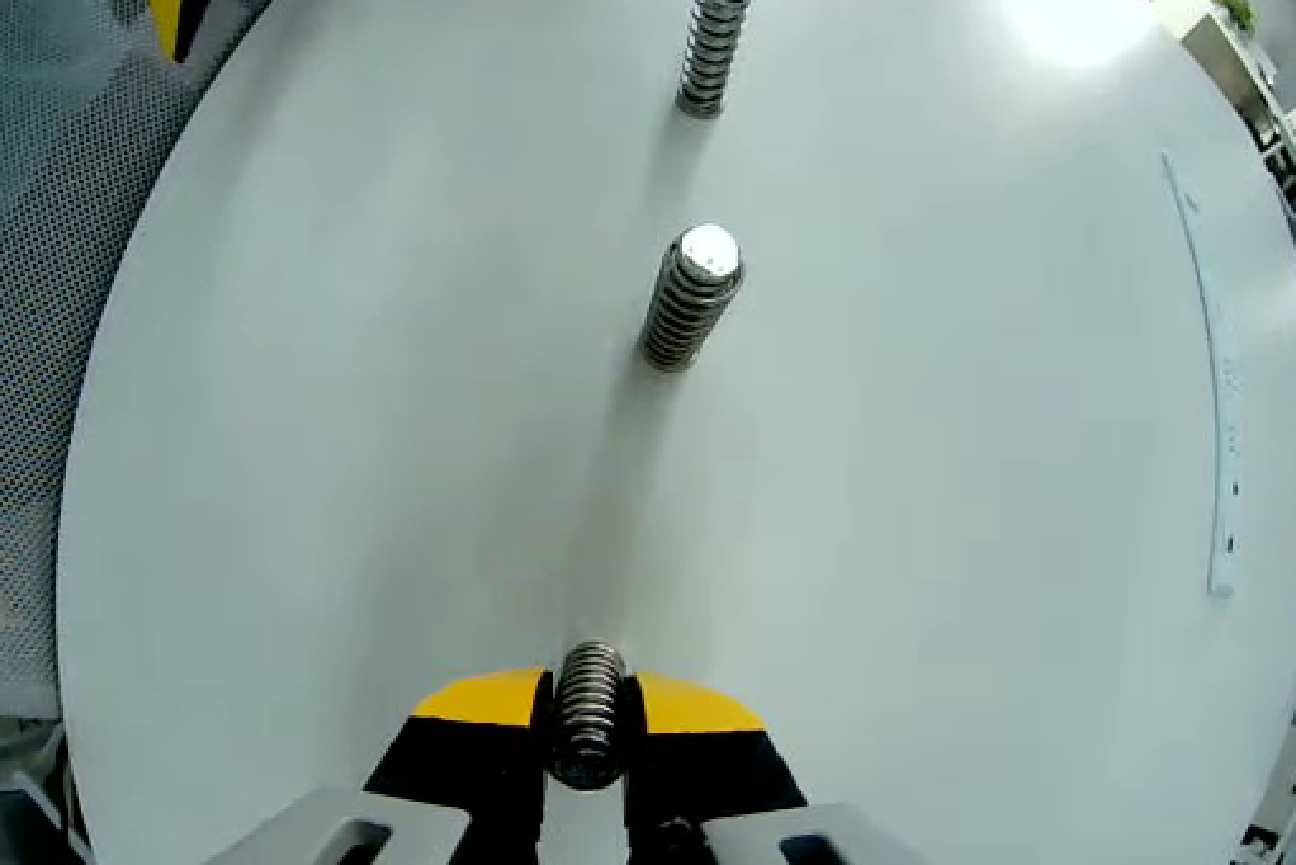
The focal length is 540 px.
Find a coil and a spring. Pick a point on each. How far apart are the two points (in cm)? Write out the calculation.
Coil: pixel (594, 670), depth: about 11.1 cm
Spring: pixel (701, 270), depth: about 9.4 cm
Difference across the image: about 8.6 cm
Depth difference = 11.1 - 9.4 = 1.7 cm
Straight-line distance = sqrt(difference across the image^2 + depth difference^2) = sqrt(8.6^2 + 1.7^2) = 8.8 cm
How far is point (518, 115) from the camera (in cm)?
16.7
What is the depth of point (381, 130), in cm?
16.8
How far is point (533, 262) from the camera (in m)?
0.157
